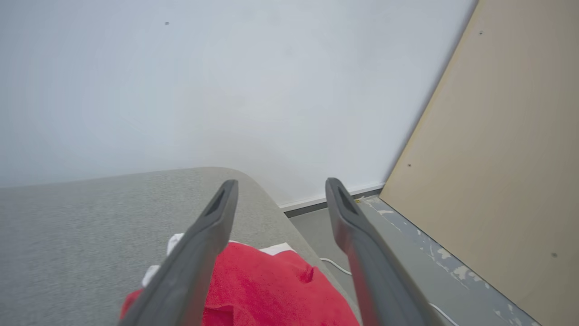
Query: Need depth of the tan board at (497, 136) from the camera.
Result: 70 centimetres.
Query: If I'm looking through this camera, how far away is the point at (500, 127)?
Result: 68 centimetres.
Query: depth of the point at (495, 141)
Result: 70 centimetres.
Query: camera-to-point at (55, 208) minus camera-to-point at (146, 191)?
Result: -6 centimetres.
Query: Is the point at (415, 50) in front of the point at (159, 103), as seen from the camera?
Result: Nope.
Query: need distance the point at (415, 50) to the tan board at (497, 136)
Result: 39 centimetres.
